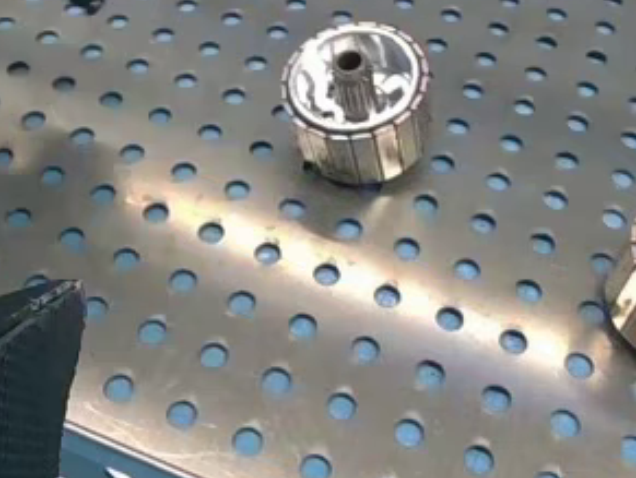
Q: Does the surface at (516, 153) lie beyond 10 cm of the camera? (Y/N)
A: Y.
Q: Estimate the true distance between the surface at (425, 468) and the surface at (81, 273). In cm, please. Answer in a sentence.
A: The distance of the surface at (425, 468) from the surface at (81, 273) is about 9 cm.
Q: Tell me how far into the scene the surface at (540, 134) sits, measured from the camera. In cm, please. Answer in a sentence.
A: The surface at (540, 134) appears at a camera distance of 25 cm.
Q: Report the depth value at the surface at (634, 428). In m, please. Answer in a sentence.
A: From the viewpoint of this photo, the surface at (634, 428) is 0.19 m away.
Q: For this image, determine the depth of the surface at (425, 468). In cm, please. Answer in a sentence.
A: The distance from the camera to the surface at (425, 468) is 18 cm.
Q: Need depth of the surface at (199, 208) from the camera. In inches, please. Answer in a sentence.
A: The surface at (199, 208) is at a depth of 9 in.
